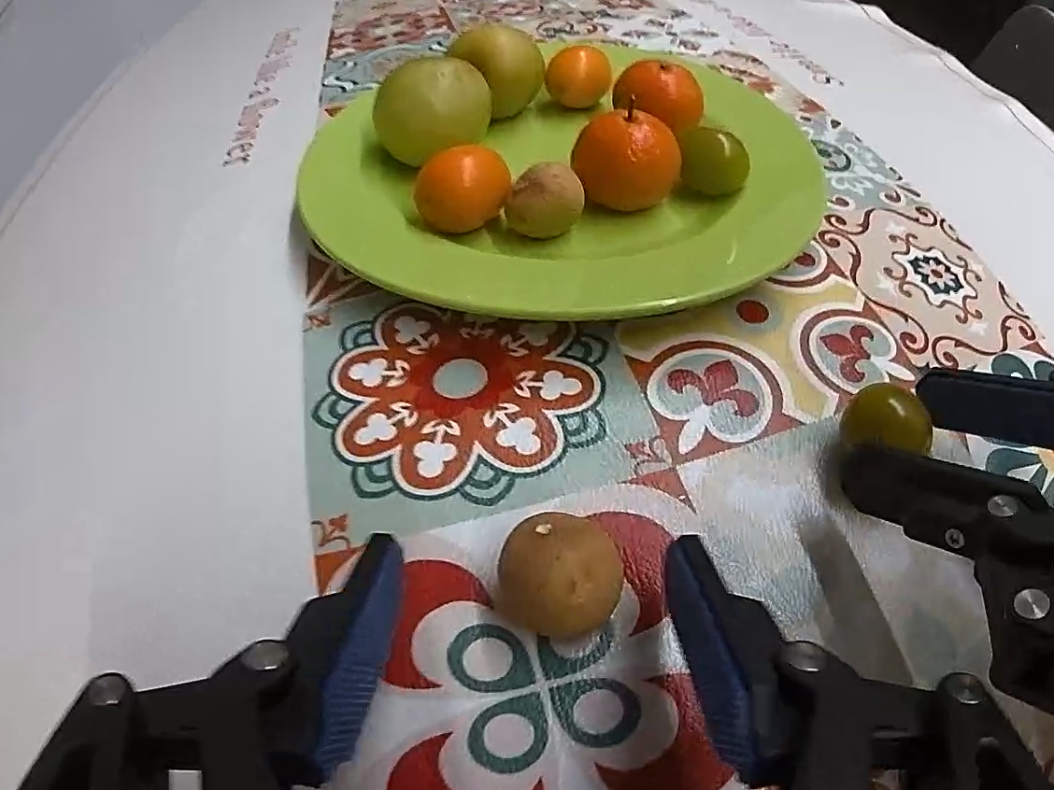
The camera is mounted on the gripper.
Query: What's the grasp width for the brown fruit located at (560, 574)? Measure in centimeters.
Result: Best guess: 3 cm.
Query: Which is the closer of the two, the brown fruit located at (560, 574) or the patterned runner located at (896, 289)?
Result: Closer: the brown fruit
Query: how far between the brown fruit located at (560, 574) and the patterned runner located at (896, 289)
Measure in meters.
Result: ~0.17 m
